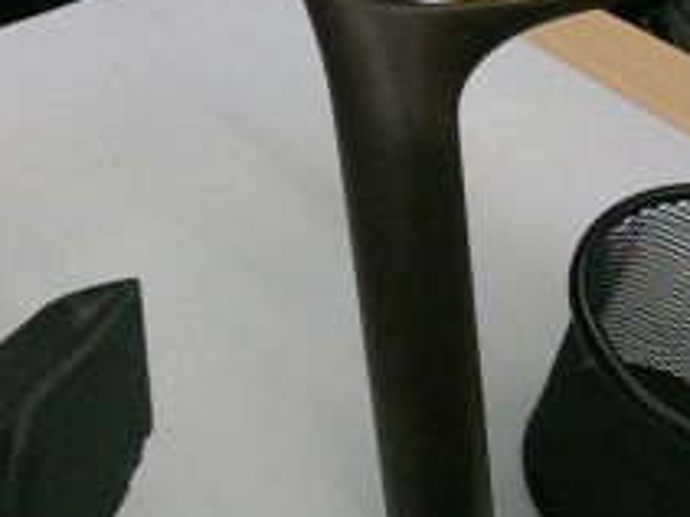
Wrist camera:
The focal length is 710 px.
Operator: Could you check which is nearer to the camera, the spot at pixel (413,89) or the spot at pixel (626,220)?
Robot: The spot at pixel (413,89).
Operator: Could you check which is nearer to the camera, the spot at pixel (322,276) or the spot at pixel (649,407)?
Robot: The spot at pixel (649,407).
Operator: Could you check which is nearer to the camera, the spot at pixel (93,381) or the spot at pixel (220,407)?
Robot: The spot at pixel (93,381).
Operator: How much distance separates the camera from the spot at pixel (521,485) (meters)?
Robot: About 0.246 metres.
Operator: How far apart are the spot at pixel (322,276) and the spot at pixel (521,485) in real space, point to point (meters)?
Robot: About 0.120 metres.
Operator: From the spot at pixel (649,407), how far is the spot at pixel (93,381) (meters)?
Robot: About 0.128 metres.
